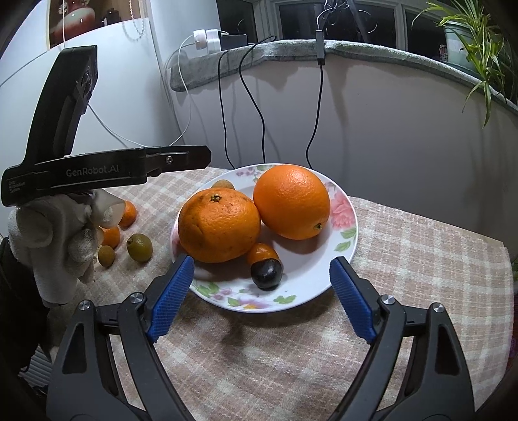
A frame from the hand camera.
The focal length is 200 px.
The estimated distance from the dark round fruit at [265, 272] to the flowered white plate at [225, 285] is 0.04 m.
